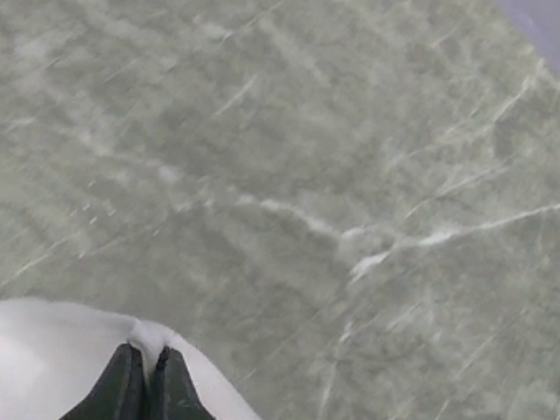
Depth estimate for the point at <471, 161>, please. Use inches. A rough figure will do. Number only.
13
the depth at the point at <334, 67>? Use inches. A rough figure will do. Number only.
12
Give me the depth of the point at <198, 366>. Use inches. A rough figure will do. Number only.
10
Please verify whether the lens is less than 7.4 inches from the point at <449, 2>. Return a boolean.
false
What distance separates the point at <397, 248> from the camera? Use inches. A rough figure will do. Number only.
12
